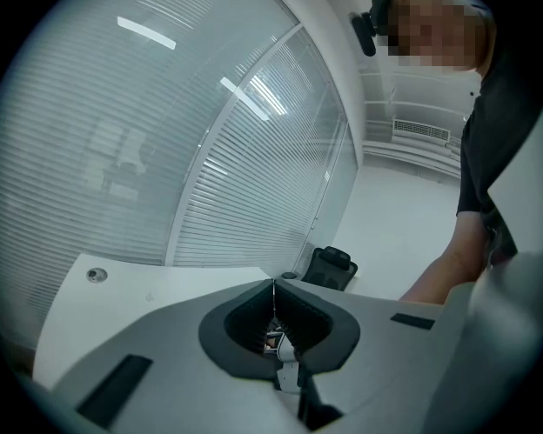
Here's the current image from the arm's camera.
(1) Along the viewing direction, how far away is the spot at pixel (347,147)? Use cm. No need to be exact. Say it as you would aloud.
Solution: One hundred twenty-eight centimetres.
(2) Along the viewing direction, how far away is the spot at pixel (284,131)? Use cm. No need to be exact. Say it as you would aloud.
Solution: Sixty-two centimetres.
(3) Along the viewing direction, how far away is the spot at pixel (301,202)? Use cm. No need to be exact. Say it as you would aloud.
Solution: Ninety-three centimetres.
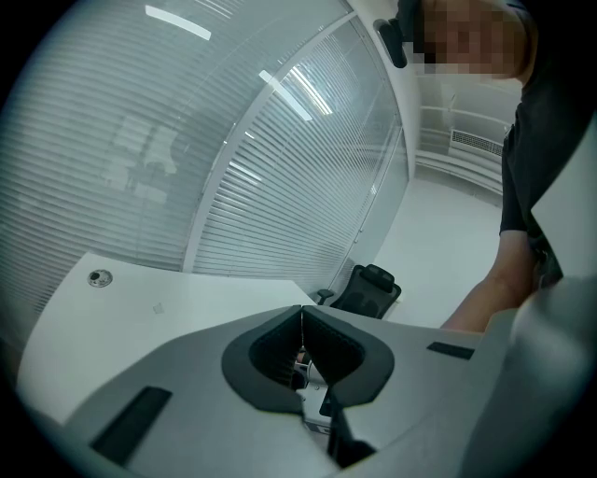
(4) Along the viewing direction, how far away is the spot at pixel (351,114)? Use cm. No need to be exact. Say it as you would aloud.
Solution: Fifty-five centimetres.
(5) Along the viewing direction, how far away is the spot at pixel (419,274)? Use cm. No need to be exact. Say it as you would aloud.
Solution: One hundred forty-nine centimetres.
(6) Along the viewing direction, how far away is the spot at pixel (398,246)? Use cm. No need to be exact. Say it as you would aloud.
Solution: One hundred sixty-seven centimetres.
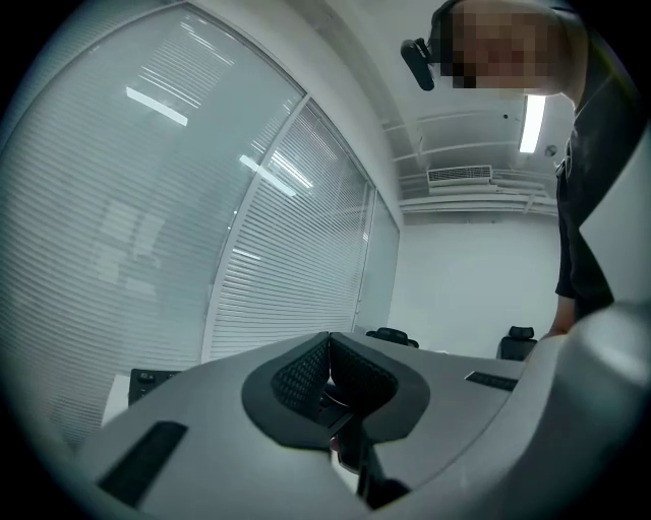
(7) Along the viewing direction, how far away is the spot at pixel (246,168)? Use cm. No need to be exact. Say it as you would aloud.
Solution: Fifty-one centimetres.
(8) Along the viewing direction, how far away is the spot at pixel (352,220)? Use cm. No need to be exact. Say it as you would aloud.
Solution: One hundred twelve centimetres.
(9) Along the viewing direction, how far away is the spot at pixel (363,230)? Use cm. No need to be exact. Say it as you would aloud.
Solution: One hundred twenty-six centimetres.
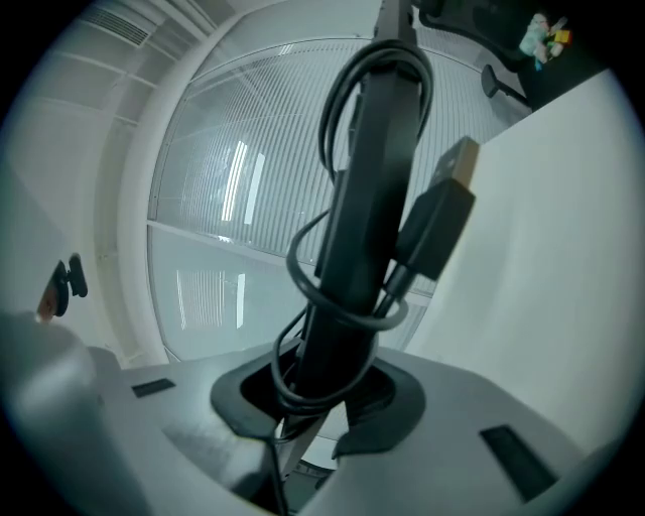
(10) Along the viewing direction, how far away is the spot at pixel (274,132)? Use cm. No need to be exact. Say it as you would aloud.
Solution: Forty-three centimetres.
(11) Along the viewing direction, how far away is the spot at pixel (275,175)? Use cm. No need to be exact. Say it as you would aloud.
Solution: Forty-six centimetres.
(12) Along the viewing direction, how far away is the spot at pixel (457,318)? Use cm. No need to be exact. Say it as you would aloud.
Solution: Twenty-seven centimetres.
